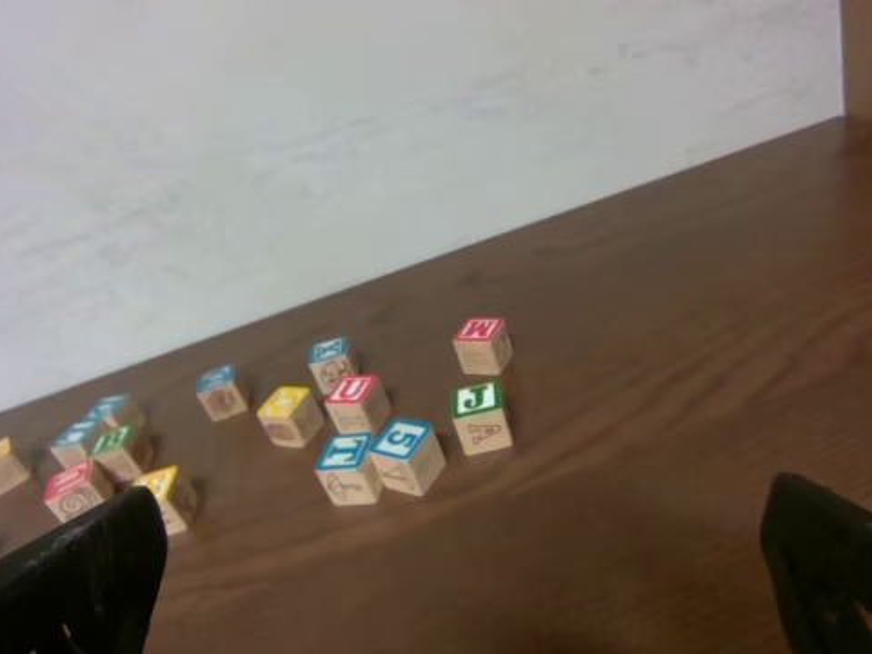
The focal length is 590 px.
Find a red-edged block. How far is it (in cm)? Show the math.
Position in the image: (358, 400)
Opposite edges: (326, 404), (387, 404)
Apparent size = 387 - 326 = 61 px
Real size ≈ 4.2 cm
Distance = focal length · real size / apparent size = 590 · 4.2 / 61 = 40.6 cm
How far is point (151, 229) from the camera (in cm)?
56.6
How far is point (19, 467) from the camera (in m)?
0.476
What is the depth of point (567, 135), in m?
0.605
